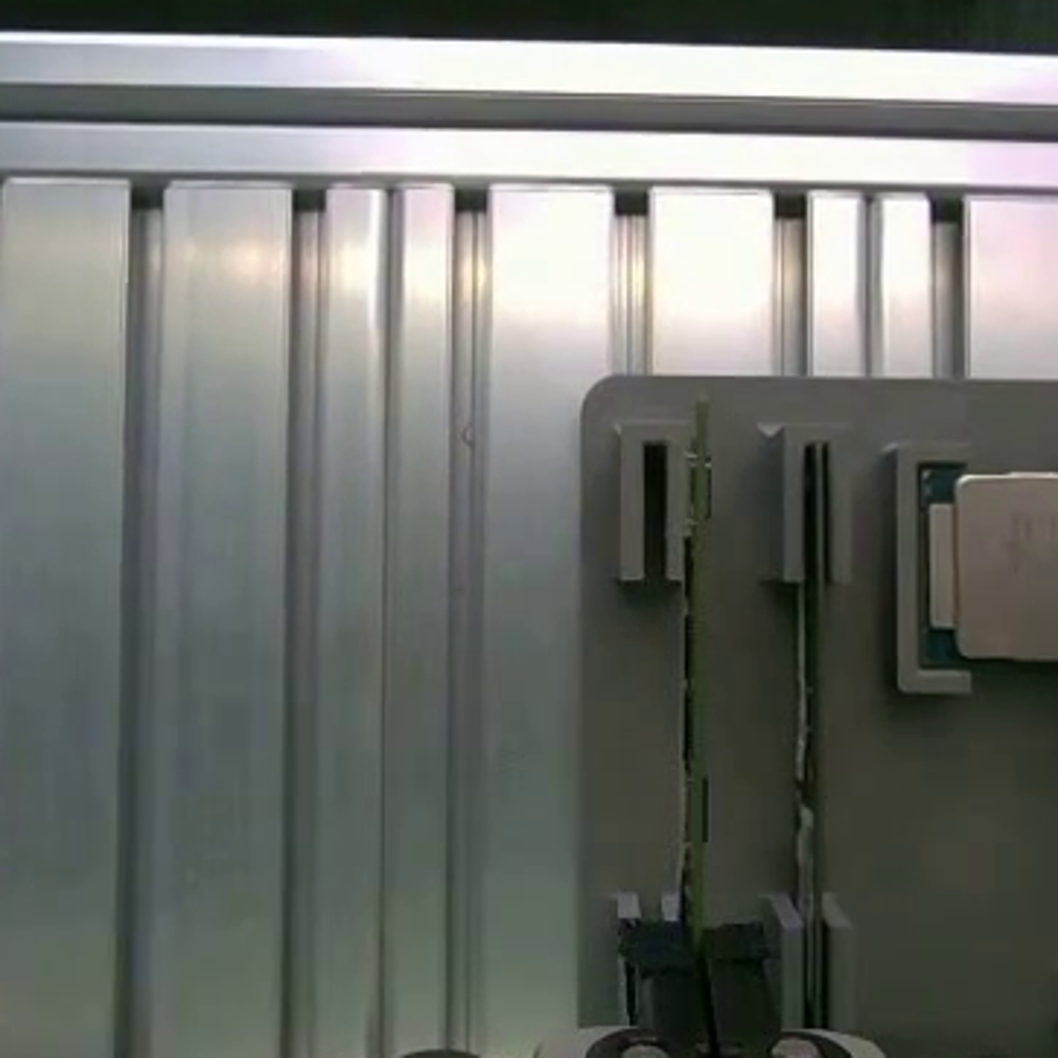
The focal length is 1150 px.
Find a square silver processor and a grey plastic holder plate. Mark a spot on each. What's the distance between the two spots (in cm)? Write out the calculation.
Square silver processor: at (1039, 543), depth ≈ 26.5 cm
Grey plastic holder plate: at (1027, 823), depth ≈ 27.5 cm
Difference in the image plane ≈ 6.8 cm
Depth difference = 27.5 − 26.5 = 1.0 cm
Distance = √(difference in the image plane² + depth difference²) = √(6.8² + 1.0²) = 6.9 cm
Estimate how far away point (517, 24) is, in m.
1.147
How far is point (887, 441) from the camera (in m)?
0.278
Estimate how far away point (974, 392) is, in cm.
28.1
